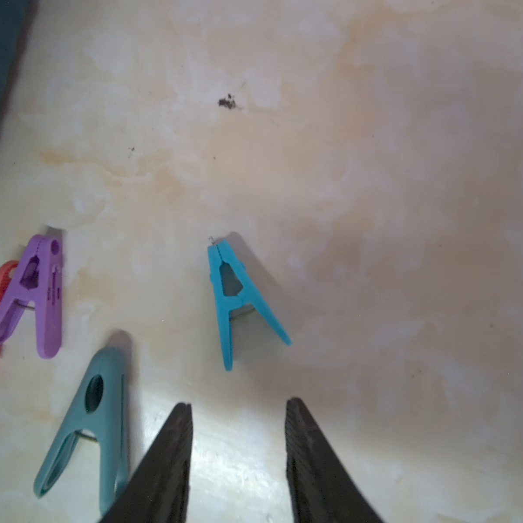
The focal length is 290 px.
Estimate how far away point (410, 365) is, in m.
0.126
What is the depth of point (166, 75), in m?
0.140
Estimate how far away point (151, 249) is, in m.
0.135
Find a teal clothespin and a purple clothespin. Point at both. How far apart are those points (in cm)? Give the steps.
Teal clothespin: pixel (96, 412), depth ~ 11.7 cm
Purple clothespin: pixel (35, 284), depth ~ 13.2 cm
Offset in the image plane ~ 5.8 cm
Depth offset = 13.2 - 11.7 = 1.5 cm
Straight-line distance = sqrt(offset in the image plane**2 + depth offset**2) = sqrt(5.8**2 + 1.5**2) = 6.0 cm
